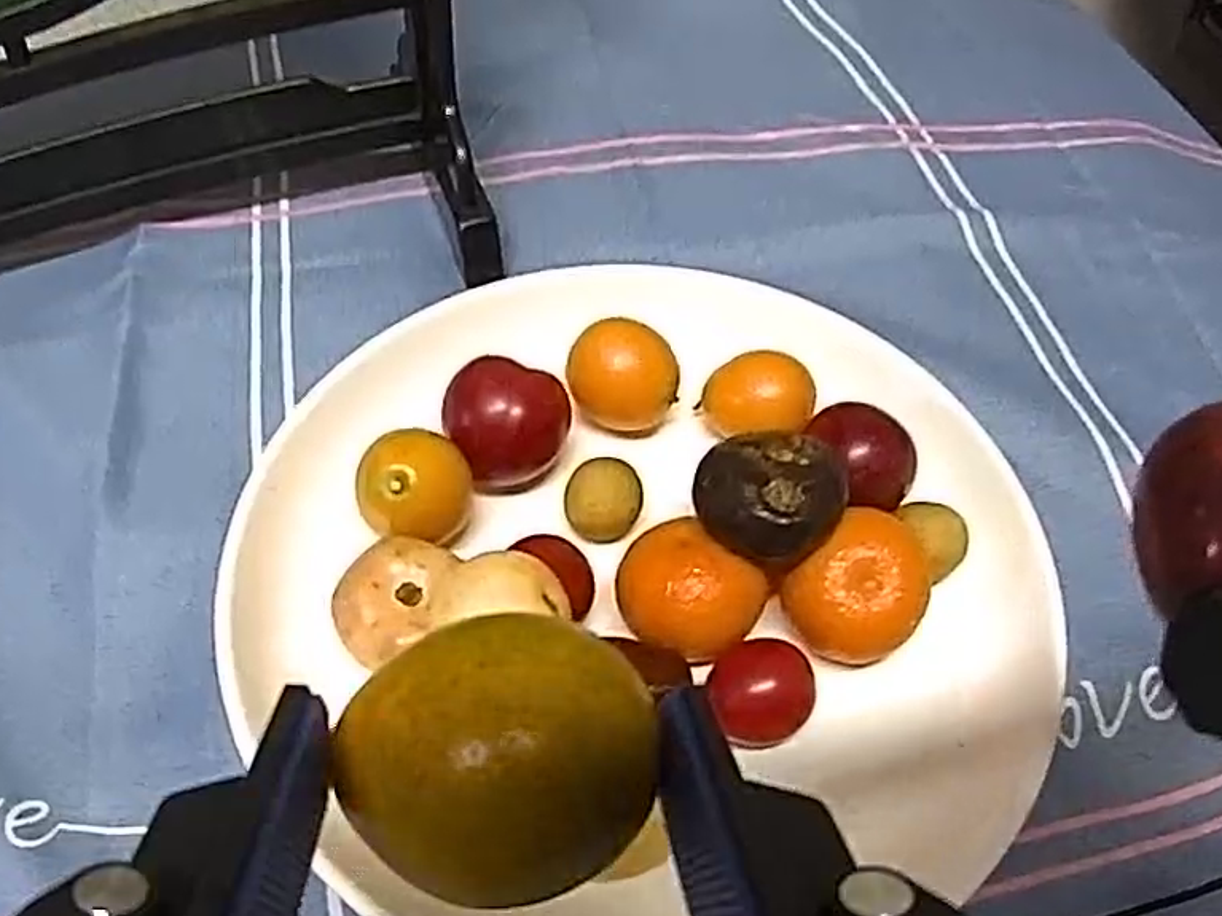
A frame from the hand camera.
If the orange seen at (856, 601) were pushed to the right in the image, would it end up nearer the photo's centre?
no

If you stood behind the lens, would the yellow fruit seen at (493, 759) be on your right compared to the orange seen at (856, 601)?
no

